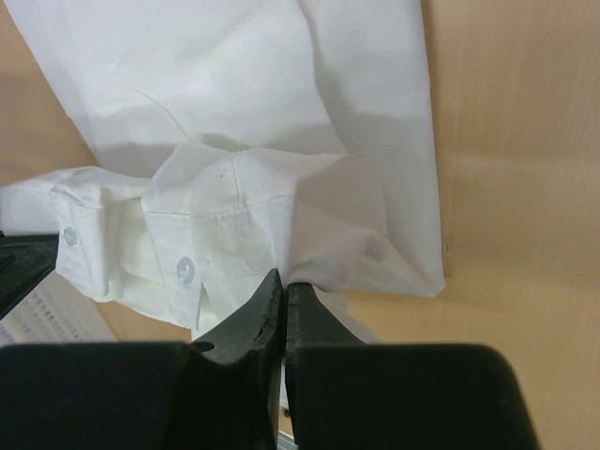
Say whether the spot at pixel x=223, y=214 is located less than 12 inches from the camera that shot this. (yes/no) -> Yes.
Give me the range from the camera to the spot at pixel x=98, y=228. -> About 8.4 inches.
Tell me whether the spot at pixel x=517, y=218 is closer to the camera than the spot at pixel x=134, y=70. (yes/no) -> Yes.
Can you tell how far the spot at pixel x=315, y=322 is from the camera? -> About 3.5 inches.
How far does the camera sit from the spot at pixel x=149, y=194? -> About 7.4 inches.
